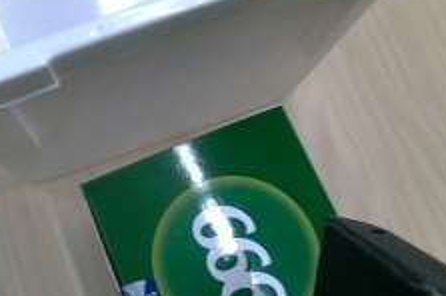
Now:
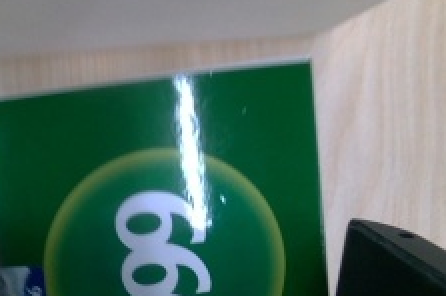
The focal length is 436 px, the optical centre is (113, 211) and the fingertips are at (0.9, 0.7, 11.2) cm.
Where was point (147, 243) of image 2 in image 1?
[219, 242]
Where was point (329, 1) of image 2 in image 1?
[282, 72]
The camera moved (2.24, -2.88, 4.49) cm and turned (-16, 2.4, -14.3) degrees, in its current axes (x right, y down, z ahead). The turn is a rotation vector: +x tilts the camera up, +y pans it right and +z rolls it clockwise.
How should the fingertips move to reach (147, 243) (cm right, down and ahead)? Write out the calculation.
Match in image 1: (219, 242)
Lens distortion: small
Corrected for the turn = (219, 242) rotated by (16, -2.4, 14.3) degrees = (205, 144)
Parallax in y = 144 - 243 = -99 px
Pixels from centre = 144 - 211 = -67 px
Depth = (focal length · move down - pixels from centre · move ahead) / parallax = (436 · (-2.88) - (-67) · 4.49) / (-99) = (-1255.68 - (-300.83)) / (-99) = -954.85 / (-99) = 9.6 cm
Right of the camera = (x - centre x) · depth / focal length = (147 - 113) · 9.6 / 436 = 0.7 cm
Down from the camera = (y - centre y) · depth / focal length = (243 - 211) · 9.6 / 436 = 0.7 cm
From the fingertips = (right, down, depth) - fingertips = (0.7, 0.7, 9.6) - (0.9, 0.7, 11.2) = (-0.2, 0.0, -1.6) cm
Would closing now pinch that exact spot? yes
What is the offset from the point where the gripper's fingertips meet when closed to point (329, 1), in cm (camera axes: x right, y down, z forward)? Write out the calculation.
Match in image 1: (282, 72)
Lens distortion: small, but the parallax is too slight for a reliable depth
Depth by eye ≈ 13.1 cm
Right of the camera = (x - centre x) · depth / focal length = (329 - 113) · 13.1 / 436 = 6.5 cm
Down from the camera = (y - centre y) · depth / focal length = (1 - 211) · 13.1 / 436 = -6.3 cm
From the fingertips = (right, down, depth) - fingertips = (6.5, -6.3, 13.1) - (0.9, 0.7, 11.2) = (5.6, -7.0, 1.9) cm
Would closing now pinch that exact spot? no
